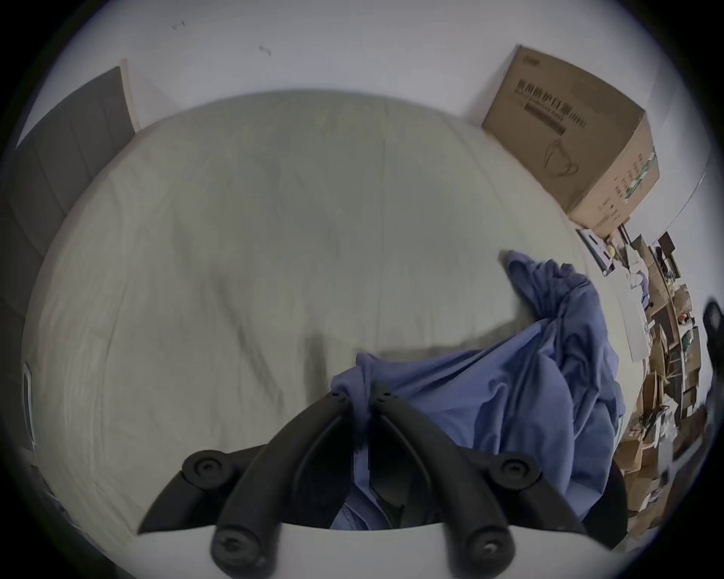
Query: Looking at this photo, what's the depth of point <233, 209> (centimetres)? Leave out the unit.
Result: 17.9
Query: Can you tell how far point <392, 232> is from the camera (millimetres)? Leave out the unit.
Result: 203
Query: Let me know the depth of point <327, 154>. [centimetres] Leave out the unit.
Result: 25.0
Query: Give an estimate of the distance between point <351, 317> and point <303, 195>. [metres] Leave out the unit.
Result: 0.138
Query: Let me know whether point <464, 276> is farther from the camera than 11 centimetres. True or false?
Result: true
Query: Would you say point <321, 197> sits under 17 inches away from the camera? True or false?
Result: true
